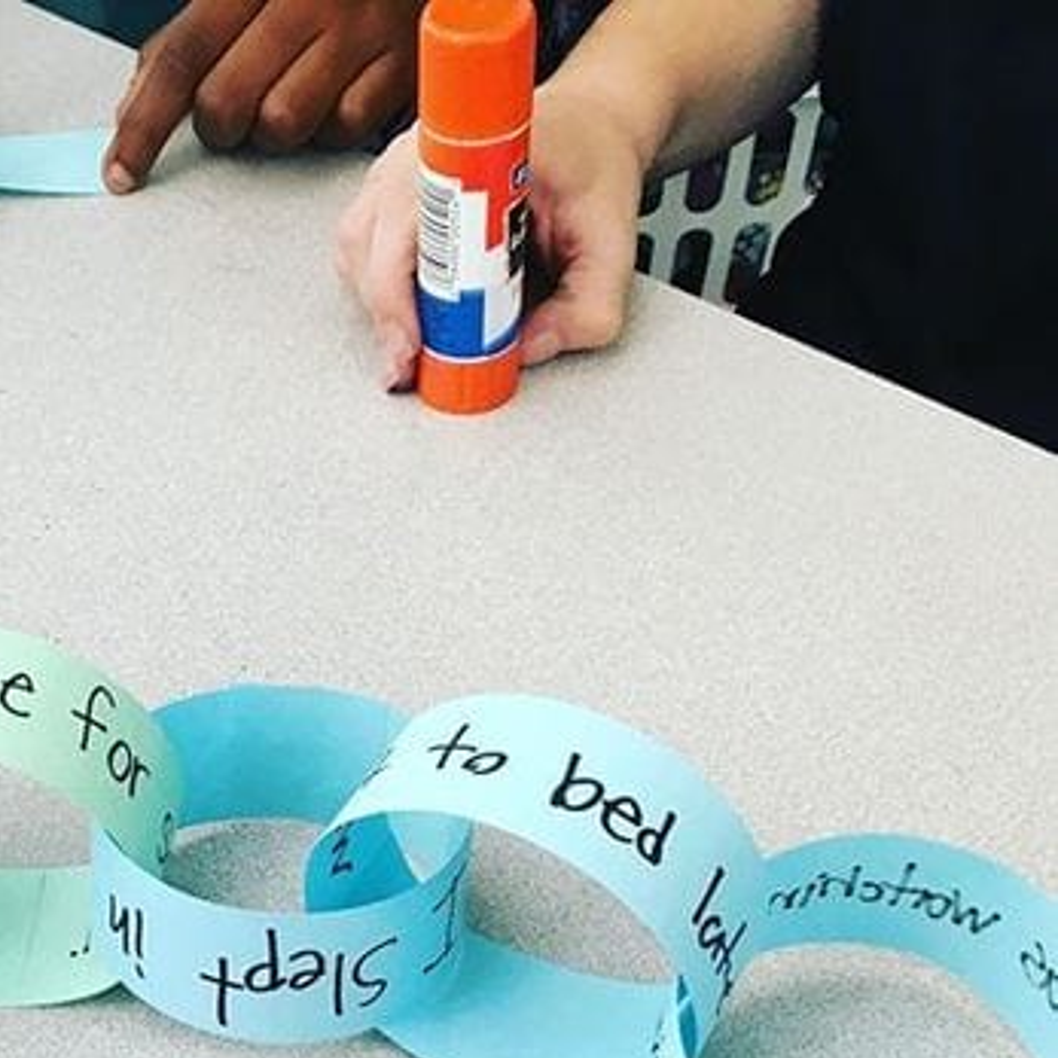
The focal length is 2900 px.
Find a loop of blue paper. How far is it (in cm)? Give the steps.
Position in the image: (282, 943)
Endpoints: (275, 687), (288, 1044)
Apparent size = √((288 − 275)² + (1044 − 687)²) = 357 px
True size ≈ 7.7 cm
Depth = focal length × true size / apparent size = 2900 × 7.7 / 357 = 62.5 cm
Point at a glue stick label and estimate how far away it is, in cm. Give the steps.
Position in the image: (474, 248)
Endpoints: (461, 361), (483, 144)
Apparent size = √((483 − 461)² + (361 − 144)²) = 218 px
True size ≈ 5.4 cm
Depth = focal length × true size / apparent size = 2900 × 5.4 / 218 = 71.8 cm
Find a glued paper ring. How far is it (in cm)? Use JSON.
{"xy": [605, 843], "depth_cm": 58.5}
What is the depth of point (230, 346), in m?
0.785
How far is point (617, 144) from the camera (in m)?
0.782
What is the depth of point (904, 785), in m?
0.661
